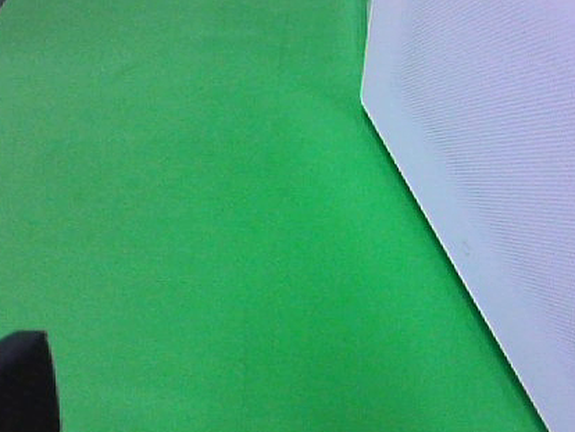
The camera is separated from the surface at 54,397 by 12 cm.
The camera is separated from the surface at 202,228 by 48 cm.
The camera is separated from the surface at 417,393 by 39 cm.
The camera is separated from the surface at 546,156 by 32 cm.
The camera is separated from the surface at 399,297 by 44 cm.
